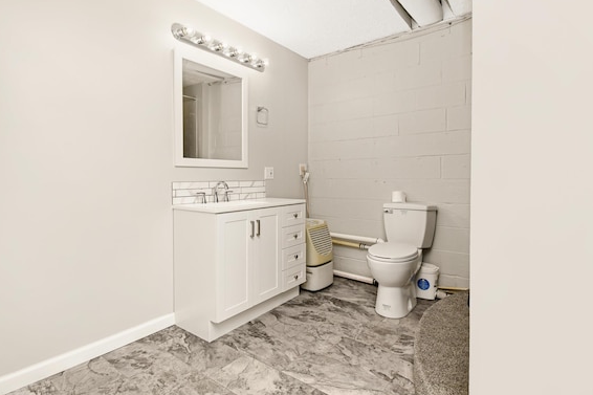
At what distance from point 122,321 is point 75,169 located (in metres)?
0.96

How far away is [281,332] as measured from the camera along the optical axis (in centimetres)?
210

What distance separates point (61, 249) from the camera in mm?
1739

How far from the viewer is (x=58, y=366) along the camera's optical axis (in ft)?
5.64

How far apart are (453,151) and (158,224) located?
7.80 ft

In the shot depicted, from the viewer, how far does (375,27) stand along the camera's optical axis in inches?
107

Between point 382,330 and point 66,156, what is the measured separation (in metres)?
2.17

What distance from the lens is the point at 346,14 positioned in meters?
2.49

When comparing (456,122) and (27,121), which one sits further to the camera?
(456,122)

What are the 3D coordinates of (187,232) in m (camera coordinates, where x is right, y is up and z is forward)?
(-0.73, -0.23, 2.14)

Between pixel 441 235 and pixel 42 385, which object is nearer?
pixel 42 385

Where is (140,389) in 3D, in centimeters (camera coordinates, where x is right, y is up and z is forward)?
(-75, -93, 156)

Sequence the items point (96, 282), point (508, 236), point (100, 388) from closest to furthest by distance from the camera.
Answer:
point (508, 236), point (100, 388), point (96, 282)

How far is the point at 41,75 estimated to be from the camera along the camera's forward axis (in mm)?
1646

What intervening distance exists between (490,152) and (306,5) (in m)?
2.18

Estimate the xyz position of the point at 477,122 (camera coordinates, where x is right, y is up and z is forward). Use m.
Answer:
(0.45, 0.19, 0.76)

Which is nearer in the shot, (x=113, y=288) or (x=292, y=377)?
(x=292, y=377)

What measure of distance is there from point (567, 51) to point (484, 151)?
9.9 inches

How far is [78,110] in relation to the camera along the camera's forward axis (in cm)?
178

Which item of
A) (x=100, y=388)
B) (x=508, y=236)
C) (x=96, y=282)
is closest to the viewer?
(x=508, y=236)

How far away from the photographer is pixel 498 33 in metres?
0.72

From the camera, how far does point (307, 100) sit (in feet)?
11.4

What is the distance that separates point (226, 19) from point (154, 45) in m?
0.74
